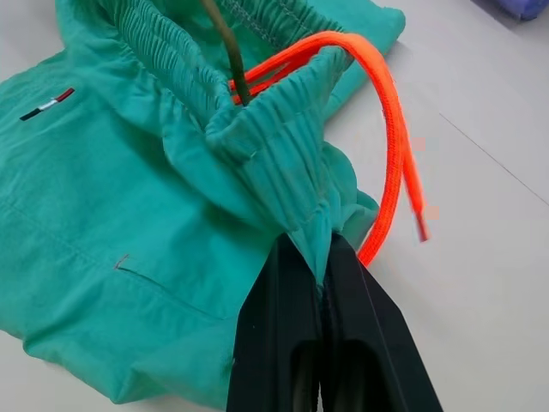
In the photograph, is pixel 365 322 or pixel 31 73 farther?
pixel 31 73

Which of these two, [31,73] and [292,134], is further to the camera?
[31,73]

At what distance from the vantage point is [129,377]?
0.14 metres

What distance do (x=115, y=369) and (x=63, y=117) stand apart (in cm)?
13.9

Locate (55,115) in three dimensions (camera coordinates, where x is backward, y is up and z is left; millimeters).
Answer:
(-192, 52, 125)

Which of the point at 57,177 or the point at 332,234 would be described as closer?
the point at 332,234

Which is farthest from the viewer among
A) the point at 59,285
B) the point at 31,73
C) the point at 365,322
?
the point at 31,73

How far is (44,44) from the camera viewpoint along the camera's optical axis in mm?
218

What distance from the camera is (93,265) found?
0.521 feet

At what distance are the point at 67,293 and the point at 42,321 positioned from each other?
0.058ft

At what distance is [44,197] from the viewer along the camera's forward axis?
174 mm

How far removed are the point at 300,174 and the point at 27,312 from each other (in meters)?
0.16

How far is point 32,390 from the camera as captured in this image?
0.15m

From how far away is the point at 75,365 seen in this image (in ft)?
0.47

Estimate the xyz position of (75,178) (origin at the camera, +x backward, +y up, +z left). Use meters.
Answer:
(-0.177, 0.014, 0.104)

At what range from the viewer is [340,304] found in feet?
0.21

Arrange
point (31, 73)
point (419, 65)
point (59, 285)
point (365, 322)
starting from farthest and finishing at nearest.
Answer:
1. point (419, 65)
2. point (31, 73)
3. point (59, 285)
4. point (365, 322)

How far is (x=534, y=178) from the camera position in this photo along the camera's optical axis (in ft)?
0.94

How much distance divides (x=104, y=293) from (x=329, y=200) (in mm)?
123

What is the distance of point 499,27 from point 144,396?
51.0 centimetres

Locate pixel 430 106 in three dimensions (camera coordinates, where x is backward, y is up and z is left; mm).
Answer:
(-293, 88, -139)

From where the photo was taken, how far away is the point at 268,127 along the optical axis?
0.07 meters
